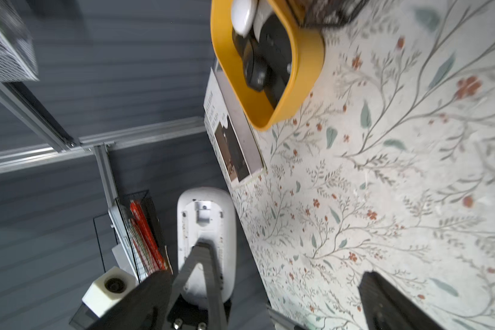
[INFO] jaw tips to the white mouse at <244, 4> forward along the gripper's axis: 11.8 inches
[INFO] the white mouse at <244, 4> vertical displacement from end effector boresight, wrist camera: 6.1 inches up
[INFO] hand lateral shift for the white mouse at <244, 4>: 1.4 inches left
